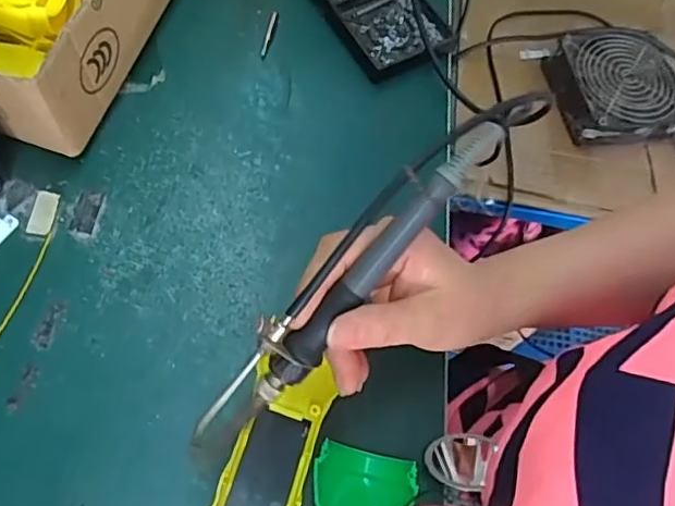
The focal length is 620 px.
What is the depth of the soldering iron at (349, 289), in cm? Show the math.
Edges: (511, 99), (202, 440)
Actual size parallel to the image plane ≈ 20.4 cm
Size in pixels = √((511 - 202)² + (440 - 99)²) = 460 px
Depth = focal length · actual size / size in pixels = 620 · 20.4 / 460 = 27.5 cm
